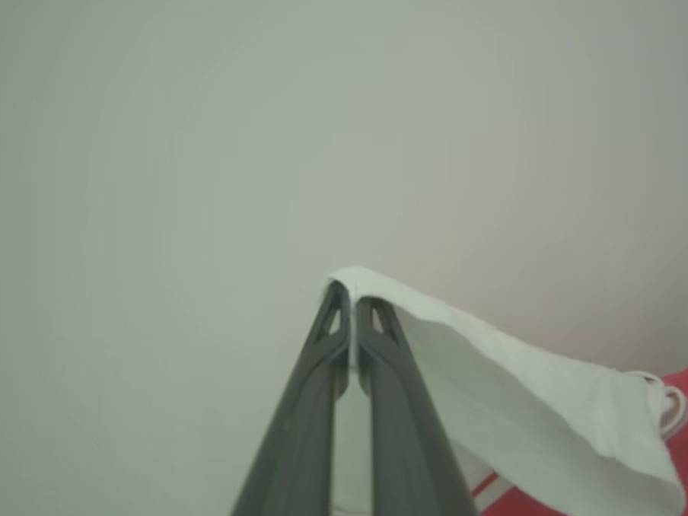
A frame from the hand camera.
In this image, the depth of pixel (41, 160) is roughly 28.6 cm.
distance from pixel (119, 27) to pixel (186, 287) is roughly 21.5 cm
Measured from the camera, pixel (186, 287) is 32.5 cm away.
The straight-line distance between pixel (41, 160) and pixel (44, 453) is 25.4 cm.
Pixel (3, 244) appears at a camera distance of 28.3 cm.
